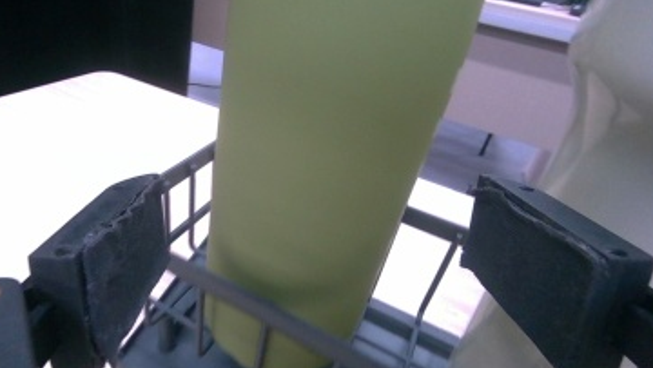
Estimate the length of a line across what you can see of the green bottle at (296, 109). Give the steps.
Physical span: about 6.2 cm
Opposite edges: (222, 88), (429, 147)
Apparent span = sqrt((429 - 222)^2 + (147 - 88)^2) = 215 px
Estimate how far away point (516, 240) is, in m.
0.08
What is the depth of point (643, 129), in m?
0.08
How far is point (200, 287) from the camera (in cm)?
13.6
